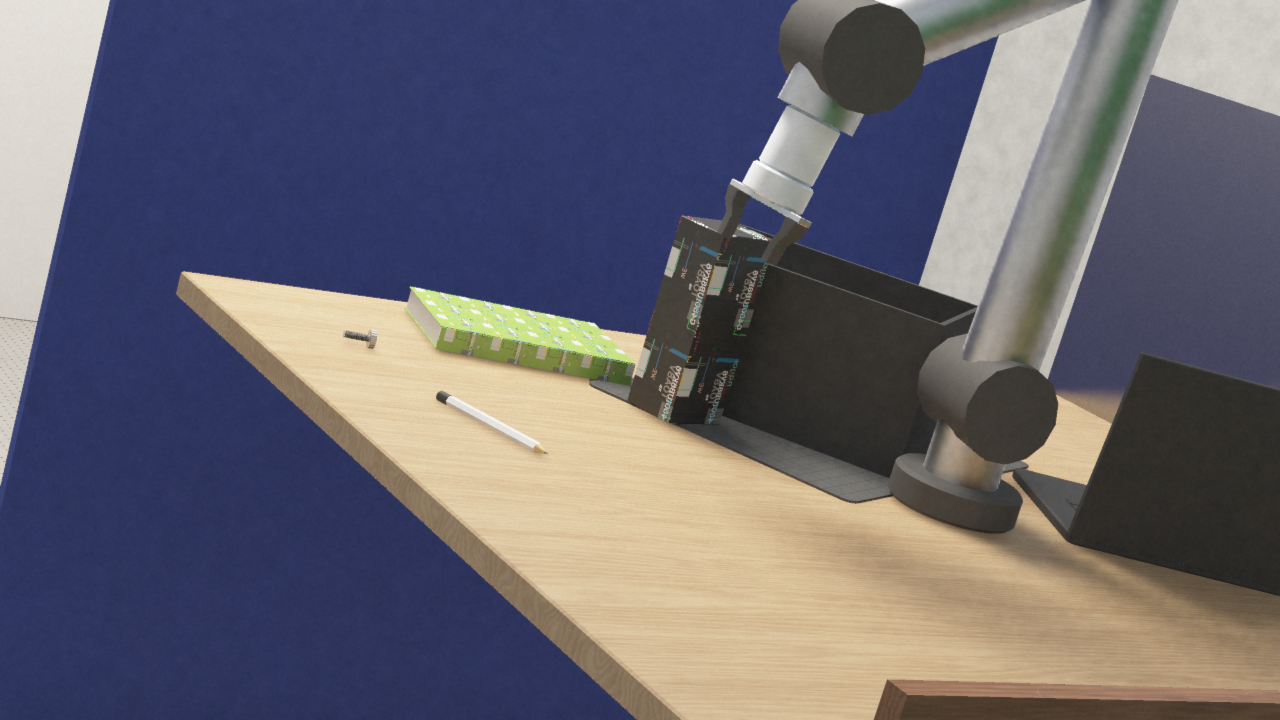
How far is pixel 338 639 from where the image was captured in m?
2.883

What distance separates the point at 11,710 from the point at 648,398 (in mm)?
1017

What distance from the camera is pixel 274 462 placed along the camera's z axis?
107.85 inches

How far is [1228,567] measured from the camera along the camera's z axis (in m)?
2.177

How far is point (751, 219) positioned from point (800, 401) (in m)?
0.818

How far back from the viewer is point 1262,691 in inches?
56.52

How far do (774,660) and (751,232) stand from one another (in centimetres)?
69.3

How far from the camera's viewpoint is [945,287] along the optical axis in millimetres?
6470

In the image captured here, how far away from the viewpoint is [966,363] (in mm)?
2094

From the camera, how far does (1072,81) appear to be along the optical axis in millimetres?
2035

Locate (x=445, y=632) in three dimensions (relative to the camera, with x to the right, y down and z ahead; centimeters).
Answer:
(-27.2, 38.1, 297.1)

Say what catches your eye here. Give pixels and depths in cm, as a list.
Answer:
- bolt [363,337]: 211.5 cm
- box [699,322]: 213.5 cm

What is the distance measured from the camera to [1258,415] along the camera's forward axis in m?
2.114

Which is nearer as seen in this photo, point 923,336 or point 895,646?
point 895,646

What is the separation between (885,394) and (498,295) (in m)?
0.787

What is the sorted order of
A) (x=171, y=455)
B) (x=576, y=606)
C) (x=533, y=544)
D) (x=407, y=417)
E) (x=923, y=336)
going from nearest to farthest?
(x=576, y=606)
(x=533, y=544)
(x=407, y=417)
(x=923, y=336)
(x=171, y=455)

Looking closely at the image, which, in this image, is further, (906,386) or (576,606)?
(906,386)

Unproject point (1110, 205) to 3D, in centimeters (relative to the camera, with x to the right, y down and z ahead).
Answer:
(63.7, -20.9, 287.9)
